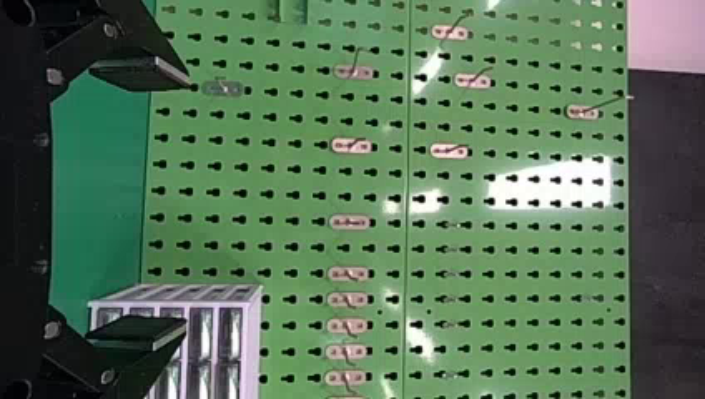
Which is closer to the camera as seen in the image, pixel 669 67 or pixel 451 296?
pixel 451 296

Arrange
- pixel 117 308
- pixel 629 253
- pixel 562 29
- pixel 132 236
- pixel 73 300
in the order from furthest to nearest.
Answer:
pixel 629 253 → pixel 562 29 → pixel 132 236 → pixel 117 308 → pixel 73 300

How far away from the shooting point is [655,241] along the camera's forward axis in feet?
2.726

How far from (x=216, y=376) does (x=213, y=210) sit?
287mm

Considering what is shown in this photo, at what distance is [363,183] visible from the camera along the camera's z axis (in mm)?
695

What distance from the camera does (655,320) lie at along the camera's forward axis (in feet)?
2.717

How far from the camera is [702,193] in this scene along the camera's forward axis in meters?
0.846

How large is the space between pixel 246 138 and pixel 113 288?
339 millimetres

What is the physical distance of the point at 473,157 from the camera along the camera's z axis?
2.370 feet

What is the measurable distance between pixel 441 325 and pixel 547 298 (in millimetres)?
227

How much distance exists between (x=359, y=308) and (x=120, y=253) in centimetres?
42.1

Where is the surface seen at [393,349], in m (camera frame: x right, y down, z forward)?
(0.083, 0.294, 0.711)

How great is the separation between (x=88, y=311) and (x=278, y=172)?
0.359 metres

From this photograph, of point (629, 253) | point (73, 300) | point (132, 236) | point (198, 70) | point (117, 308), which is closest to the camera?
point (73, 300)

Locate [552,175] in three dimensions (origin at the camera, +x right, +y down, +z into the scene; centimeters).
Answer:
(41.8, -5.5, 74.1)

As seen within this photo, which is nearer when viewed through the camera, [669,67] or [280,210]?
[280,210]

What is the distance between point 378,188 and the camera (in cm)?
69.7

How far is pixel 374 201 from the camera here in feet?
2.279

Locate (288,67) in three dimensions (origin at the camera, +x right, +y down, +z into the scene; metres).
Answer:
(-0.121, -0.259, 0.687)

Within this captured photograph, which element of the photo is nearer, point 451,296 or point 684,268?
point 451,296

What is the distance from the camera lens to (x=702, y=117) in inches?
33.29

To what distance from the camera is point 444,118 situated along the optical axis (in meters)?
0.718

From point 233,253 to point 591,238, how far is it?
724mm
